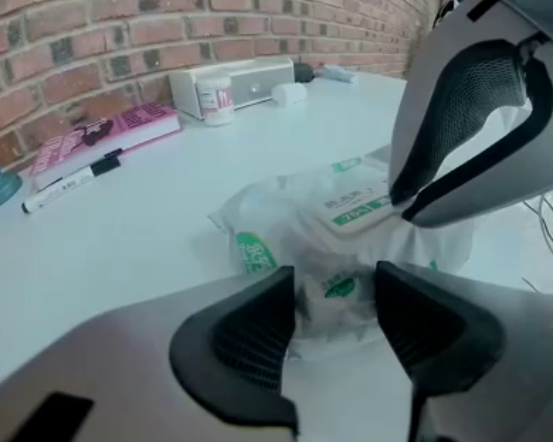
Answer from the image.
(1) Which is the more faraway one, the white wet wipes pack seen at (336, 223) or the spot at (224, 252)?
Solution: the spot at (224, 252)
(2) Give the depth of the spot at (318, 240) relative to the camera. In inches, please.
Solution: 4.5 inches
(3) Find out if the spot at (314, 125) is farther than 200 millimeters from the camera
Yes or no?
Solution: yes
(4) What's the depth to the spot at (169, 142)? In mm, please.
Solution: 305 millimeters
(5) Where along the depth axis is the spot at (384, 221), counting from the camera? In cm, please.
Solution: 11.2 centimeters
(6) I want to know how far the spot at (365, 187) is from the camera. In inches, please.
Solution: 5.5 inches
